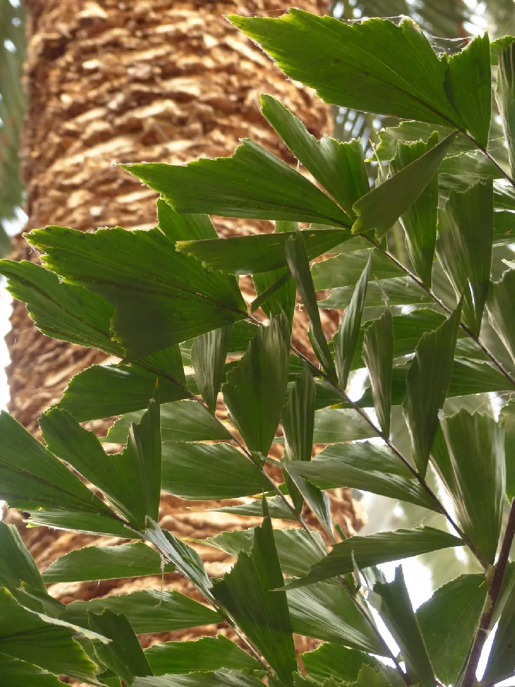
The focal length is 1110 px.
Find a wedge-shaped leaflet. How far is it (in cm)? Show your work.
Location: (358, 63)
Edge pixels: (230, 18), (459, 119)
Apparent span = √((459 − 230)² + (119 − 18)²) = 250 px
True span ≈ 20.0 cm
Depth = focal length × true span / apparent span = 1110 × 20.0 / 250 = 88.8 cm
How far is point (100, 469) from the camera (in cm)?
91.8
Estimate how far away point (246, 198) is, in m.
0.923
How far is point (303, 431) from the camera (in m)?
0.909
